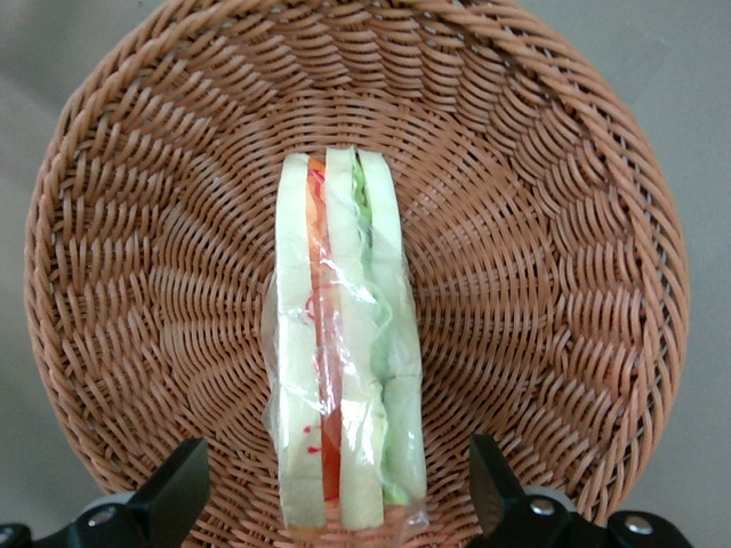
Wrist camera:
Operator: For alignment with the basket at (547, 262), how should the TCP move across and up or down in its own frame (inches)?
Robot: 3.9 in to the right / 2.1 in up.
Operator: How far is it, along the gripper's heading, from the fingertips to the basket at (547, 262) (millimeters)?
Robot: Approx. 61 mm.
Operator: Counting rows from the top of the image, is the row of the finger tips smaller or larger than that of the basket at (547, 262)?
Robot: Larger.
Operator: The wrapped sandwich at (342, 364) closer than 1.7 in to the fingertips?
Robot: Yes.
